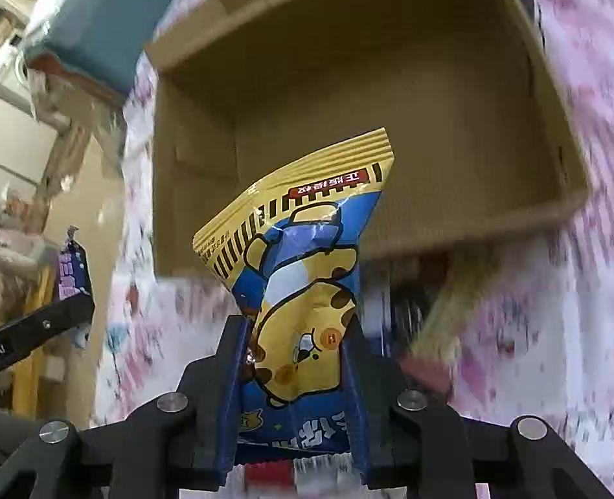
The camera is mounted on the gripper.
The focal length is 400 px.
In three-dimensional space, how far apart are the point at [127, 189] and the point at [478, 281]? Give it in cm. 50.5
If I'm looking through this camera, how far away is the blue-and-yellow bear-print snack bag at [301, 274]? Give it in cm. 11.3
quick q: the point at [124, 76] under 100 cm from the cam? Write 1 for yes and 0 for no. 1
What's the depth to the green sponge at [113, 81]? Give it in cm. Not in frame
